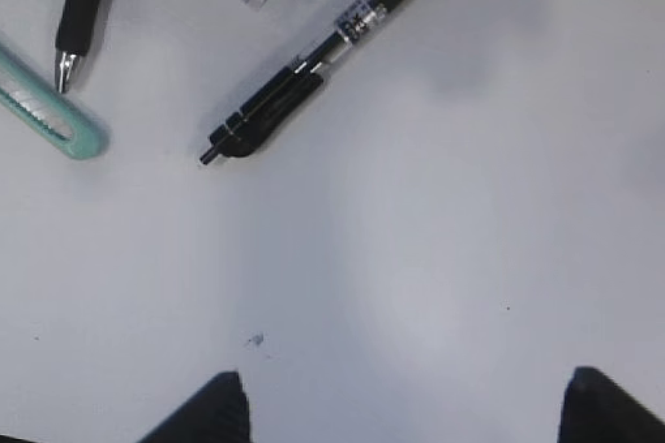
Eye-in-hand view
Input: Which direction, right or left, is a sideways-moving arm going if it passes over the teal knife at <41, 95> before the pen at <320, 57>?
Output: Right
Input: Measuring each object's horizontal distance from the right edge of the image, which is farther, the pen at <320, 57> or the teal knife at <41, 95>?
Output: The teal knife
